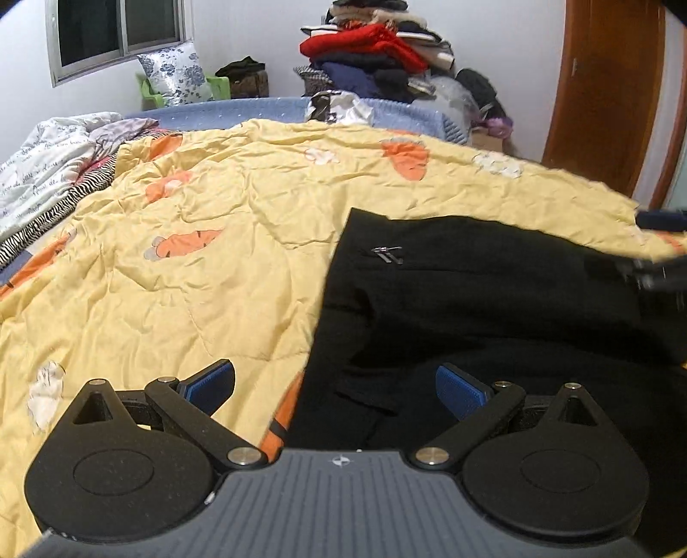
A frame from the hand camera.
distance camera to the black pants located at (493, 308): 10 in.
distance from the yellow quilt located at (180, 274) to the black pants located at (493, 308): 12 in.
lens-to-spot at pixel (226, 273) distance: 12 in.
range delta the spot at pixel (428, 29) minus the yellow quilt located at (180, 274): 51 in.
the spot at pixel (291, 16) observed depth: 67 in.
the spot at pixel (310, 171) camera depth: 19 in.
